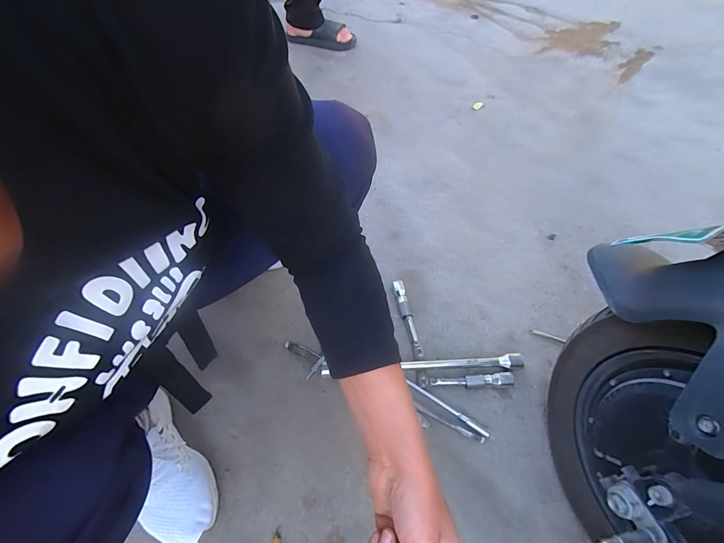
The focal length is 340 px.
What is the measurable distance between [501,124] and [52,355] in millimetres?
1068

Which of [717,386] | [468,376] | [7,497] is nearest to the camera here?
[7,497]

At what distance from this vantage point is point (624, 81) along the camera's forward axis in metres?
1.077

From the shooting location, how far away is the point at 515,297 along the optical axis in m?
0.660

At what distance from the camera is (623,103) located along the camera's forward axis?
100.3 cm

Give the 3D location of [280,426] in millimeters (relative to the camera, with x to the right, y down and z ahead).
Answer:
(-137, 260, 565)

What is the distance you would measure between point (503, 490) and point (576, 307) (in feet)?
1.183

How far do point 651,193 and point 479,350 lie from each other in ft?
2.035

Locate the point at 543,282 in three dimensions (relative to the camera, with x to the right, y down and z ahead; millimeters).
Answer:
(366, 22, 678)

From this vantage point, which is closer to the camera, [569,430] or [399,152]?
[569,430]

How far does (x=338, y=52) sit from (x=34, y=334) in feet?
4.280

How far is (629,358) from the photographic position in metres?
0.398

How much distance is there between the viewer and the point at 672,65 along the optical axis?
3.745 ft

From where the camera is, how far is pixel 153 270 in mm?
236

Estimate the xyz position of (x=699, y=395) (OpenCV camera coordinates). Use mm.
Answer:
(277, 102, 276)

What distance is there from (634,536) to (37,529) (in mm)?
442

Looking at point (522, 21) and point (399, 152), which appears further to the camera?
point (522, 21)

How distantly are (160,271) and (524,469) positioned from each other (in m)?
0.558

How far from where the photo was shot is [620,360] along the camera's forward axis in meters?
0.408

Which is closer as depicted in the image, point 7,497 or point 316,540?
point 7,497

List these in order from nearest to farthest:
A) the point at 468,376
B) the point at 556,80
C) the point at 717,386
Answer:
the point at 717,386 < the point at 468,376 < the point at 556,80

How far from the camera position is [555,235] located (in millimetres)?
741

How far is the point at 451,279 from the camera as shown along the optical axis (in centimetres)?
68.9
